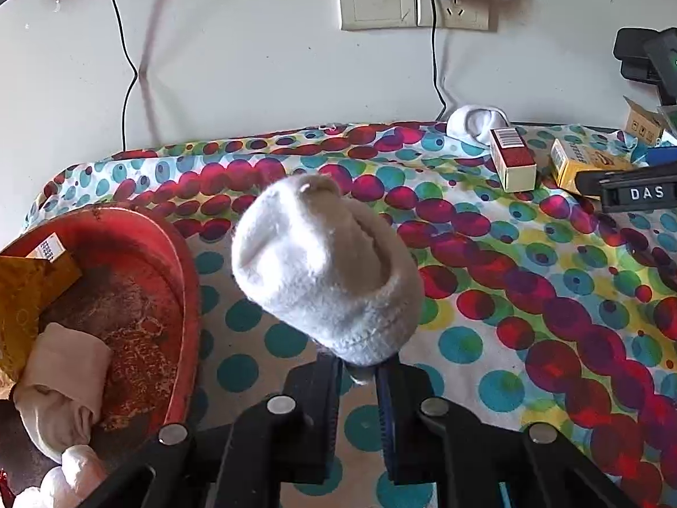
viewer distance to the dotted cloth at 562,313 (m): 0.190
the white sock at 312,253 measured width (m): 0.037
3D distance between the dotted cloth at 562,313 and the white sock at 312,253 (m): 0.181
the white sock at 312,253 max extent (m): 0.056
